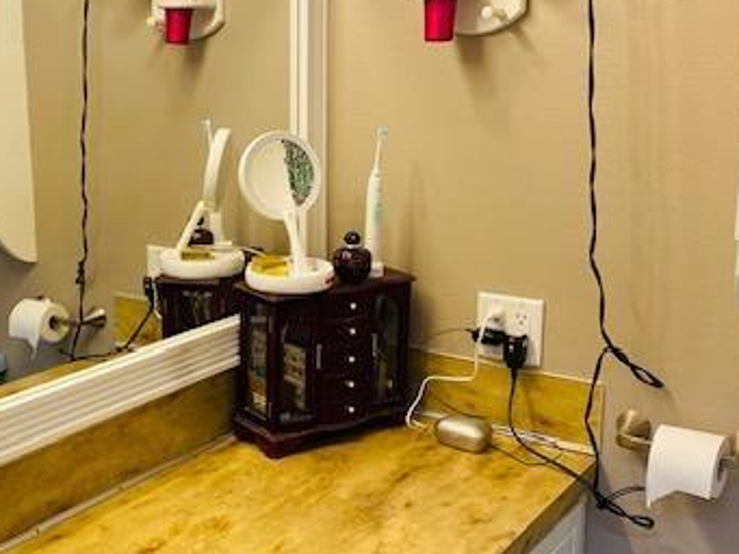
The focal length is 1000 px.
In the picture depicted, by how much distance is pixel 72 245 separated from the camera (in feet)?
4.69

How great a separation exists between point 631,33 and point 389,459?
75cm

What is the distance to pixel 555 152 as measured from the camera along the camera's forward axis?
5.37ft

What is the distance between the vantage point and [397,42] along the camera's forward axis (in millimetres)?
1735

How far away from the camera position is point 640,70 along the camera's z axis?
1.55 meters

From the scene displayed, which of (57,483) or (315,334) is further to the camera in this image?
(315,334)

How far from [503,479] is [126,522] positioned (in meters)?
0.58

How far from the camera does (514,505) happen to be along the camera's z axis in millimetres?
1493

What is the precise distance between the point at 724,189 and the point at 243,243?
0.76m

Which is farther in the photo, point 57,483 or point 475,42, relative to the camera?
point 475,42

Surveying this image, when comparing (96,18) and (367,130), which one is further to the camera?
(367,130)

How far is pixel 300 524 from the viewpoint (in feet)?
4.57

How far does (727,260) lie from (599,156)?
241 millimetres

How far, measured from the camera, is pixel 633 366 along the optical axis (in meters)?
1.63

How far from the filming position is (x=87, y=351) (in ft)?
4.68

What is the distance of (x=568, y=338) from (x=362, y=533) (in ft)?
1.68

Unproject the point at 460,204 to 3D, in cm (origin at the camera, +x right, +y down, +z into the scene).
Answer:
(15, -12, 173)

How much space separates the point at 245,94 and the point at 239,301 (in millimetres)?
360

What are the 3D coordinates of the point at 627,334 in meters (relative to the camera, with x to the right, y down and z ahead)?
(0.40, 0.09, 1.63)

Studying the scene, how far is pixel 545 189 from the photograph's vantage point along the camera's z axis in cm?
166

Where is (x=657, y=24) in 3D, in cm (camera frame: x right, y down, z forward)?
(42, -37, 153)
